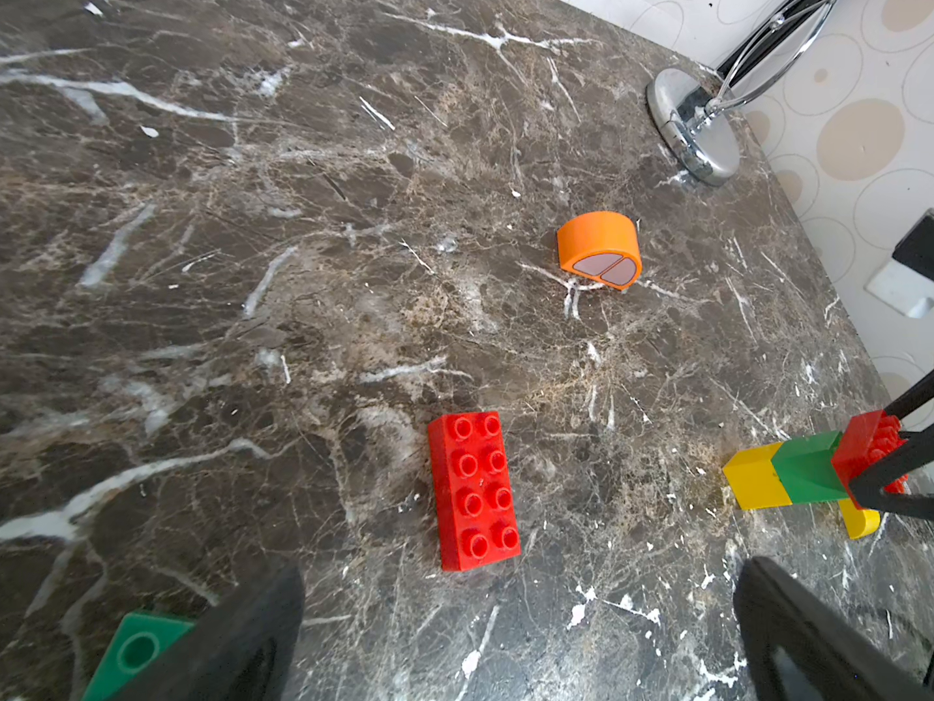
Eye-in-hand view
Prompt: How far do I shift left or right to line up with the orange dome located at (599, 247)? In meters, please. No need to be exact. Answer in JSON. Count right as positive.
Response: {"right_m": 0.06}

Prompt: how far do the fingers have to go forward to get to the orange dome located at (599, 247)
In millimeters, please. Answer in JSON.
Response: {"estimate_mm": 234}

